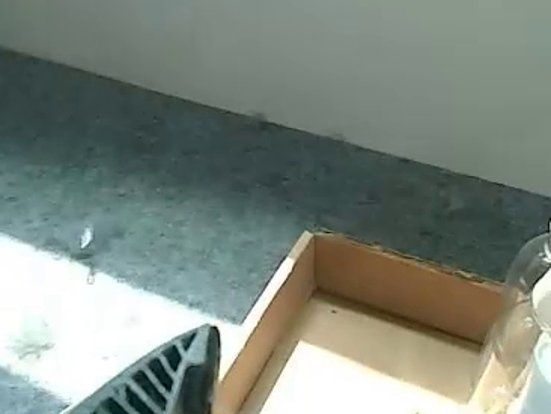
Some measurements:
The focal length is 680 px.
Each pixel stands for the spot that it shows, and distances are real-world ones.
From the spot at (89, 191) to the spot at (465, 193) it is 250 mm.
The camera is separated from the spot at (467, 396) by 328 mm.
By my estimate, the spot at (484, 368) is 304 mm from the camera.
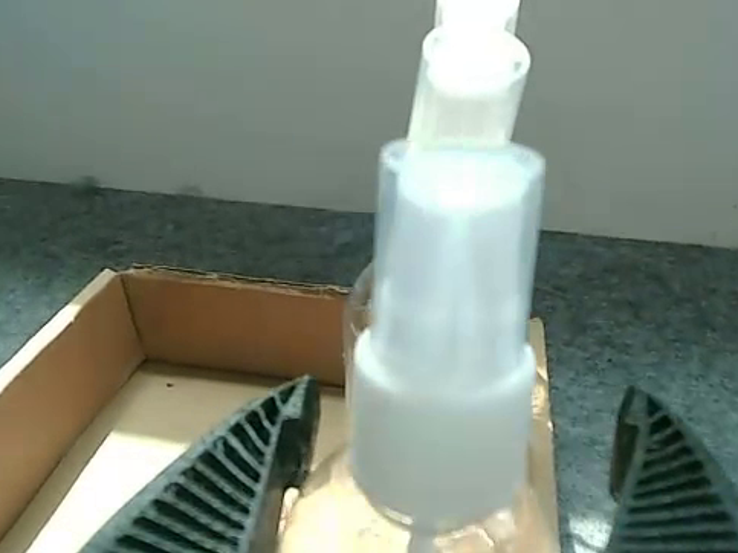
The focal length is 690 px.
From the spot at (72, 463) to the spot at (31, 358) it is 39 mm.
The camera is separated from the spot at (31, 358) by 208 mm.
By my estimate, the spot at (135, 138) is 384 mm from the camera.
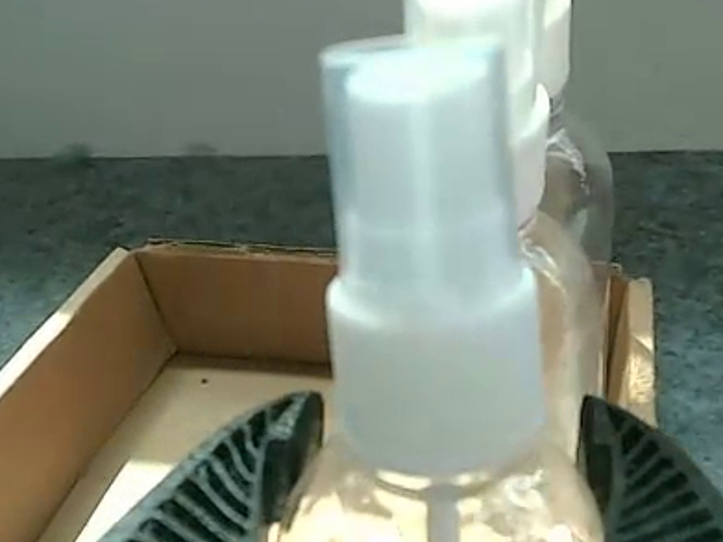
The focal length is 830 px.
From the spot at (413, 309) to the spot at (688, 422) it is 167 mm.
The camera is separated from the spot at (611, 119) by 338 mm.
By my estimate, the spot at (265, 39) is 351 mm from the camera.
